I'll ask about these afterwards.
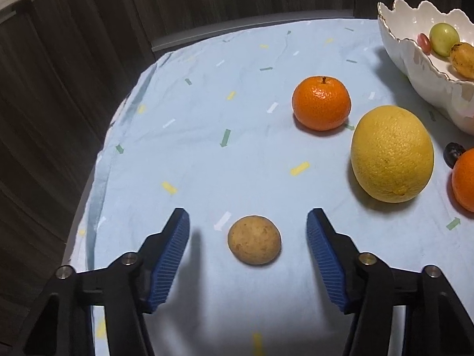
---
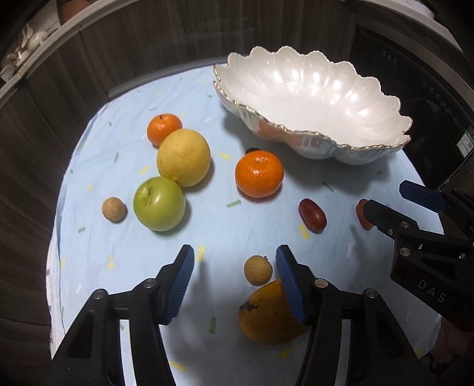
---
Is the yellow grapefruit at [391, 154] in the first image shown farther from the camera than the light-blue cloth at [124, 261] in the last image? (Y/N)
N
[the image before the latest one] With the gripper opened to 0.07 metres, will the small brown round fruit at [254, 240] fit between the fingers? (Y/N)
Y
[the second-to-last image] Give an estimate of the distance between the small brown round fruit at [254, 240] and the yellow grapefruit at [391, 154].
0.082 metres
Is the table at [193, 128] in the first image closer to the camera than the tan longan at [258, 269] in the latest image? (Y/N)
N
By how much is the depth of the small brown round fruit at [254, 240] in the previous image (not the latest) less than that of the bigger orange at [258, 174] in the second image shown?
0.044 metres
